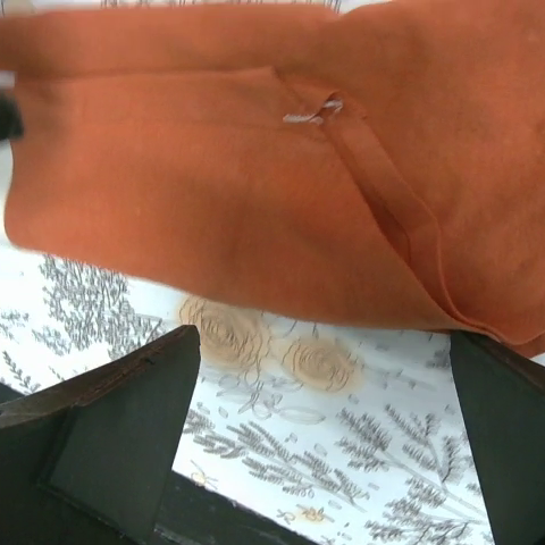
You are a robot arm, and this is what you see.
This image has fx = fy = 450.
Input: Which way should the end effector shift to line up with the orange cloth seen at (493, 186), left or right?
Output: Right.
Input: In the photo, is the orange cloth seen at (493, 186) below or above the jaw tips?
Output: Above.
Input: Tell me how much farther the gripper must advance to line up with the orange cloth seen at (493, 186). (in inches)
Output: ~0.6 inches.
